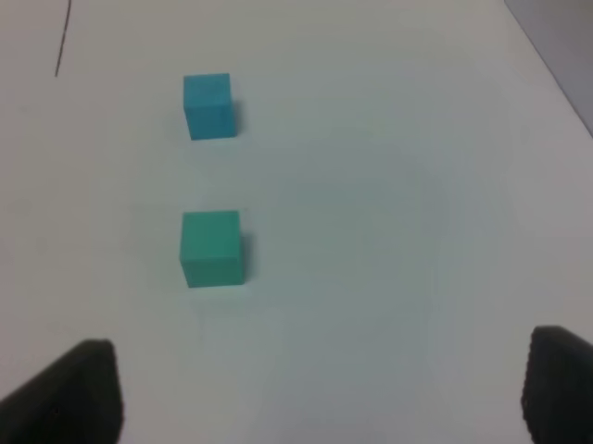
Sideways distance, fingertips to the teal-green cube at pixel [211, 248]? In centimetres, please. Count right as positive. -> -5.4
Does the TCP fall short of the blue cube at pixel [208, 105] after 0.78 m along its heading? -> no
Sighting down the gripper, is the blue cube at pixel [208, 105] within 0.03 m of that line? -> no
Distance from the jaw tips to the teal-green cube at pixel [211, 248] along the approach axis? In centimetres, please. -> 24.9
